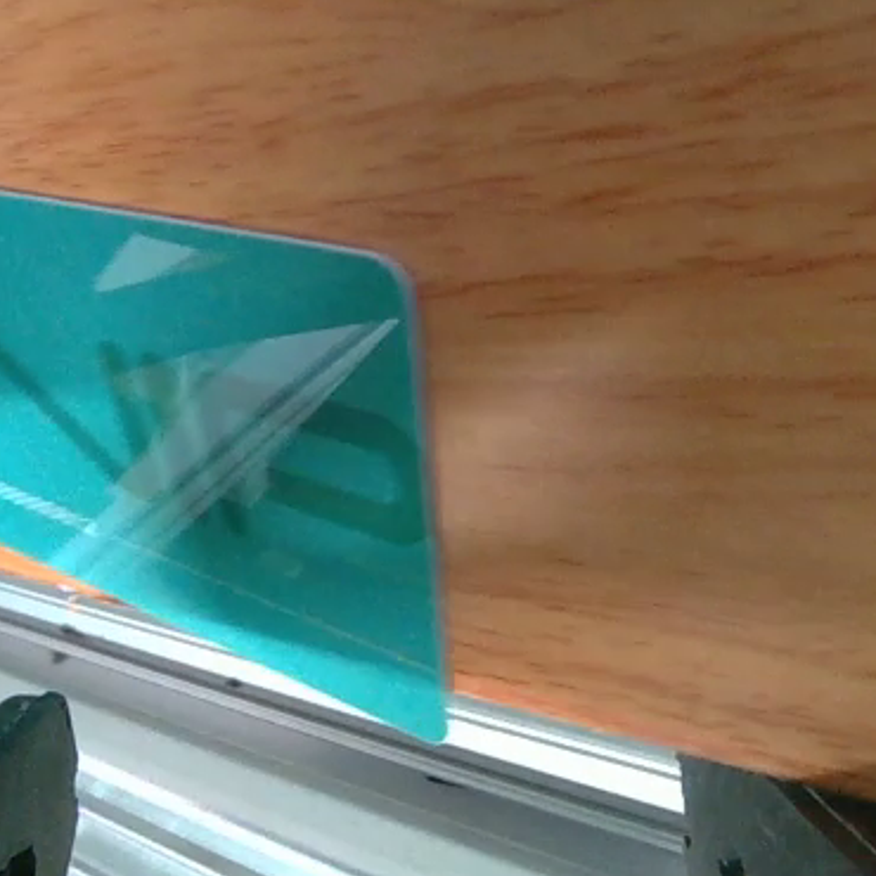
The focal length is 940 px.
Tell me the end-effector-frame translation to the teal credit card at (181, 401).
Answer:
1.9 centimeters left; 3.5 centimeters up; 0.9 centimeters forward
